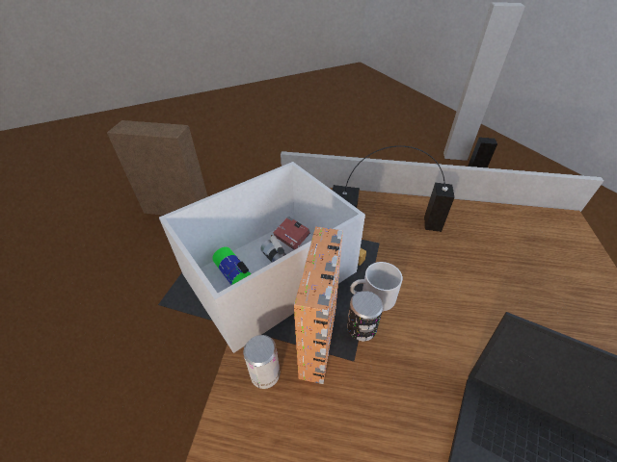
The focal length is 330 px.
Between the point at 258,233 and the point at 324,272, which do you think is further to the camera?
the point at 258,233

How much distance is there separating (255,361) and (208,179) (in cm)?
216.3

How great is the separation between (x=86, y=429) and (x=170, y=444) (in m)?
0.359

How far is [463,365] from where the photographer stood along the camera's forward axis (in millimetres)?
768

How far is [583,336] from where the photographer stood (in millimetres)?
819

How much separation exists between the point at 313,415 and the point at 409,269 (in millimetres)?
482

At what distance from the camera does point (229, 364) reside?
77.3cm

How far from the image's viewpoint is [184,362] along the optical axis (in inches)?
61.10

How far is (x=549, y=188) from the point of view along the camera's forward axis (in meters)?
1.125

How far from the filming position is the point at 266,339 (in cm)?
68.6

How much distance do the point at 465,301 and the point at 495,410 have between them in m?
0.275

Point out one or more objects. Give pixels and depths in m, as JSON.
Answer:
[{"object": "can", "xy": [262, 361], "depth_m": 0.652}, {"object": "mug", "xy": [383, 280], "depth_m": 0.919}, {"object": "box", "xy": [291, 233], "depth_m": 0.964}]

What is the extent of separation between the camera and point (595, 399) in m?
0.619

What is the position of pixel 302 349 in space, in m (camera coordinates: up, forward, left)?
(-0.229, 0.644, 0.012)

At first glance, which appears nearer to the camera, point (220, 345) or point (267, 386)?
point (267, 386)

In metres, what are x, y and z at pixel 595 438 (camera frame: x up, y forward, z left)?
(-0.405, 0.650, -0.558)

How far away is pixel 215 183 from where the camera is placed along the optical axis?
2.562 meters

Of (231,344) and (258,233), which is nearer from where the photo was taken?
(231,344)
